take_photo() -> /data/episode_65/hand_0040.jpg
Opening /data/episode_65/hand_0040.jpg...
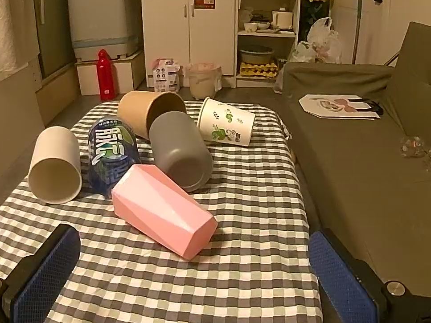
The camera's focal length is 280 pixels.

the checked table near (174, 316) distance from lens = 202 mm
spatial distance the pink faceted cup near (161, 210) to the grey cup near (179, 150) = 90 mm
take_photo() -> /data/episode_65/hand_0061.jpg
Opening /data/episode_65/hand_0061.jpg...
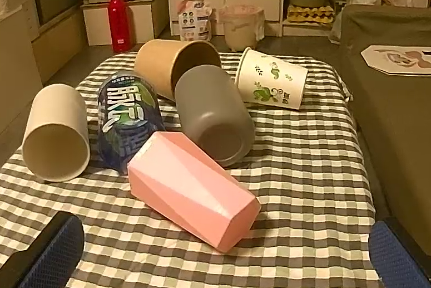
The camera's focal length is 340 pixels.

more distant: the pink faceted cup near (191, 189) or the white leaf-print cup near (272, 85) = the white leaf-print cup
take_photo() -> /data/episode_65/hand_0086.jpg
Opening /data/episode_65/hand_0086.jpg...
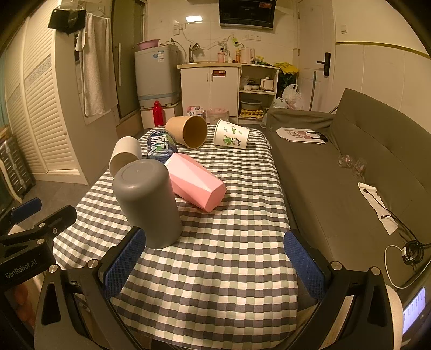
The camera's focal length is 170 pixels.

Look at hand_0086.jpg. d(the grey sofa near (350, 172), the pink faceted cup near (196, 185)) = 893 mm
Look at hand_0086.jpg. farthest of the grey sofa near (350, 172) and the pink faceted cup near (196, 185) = the grey sofa
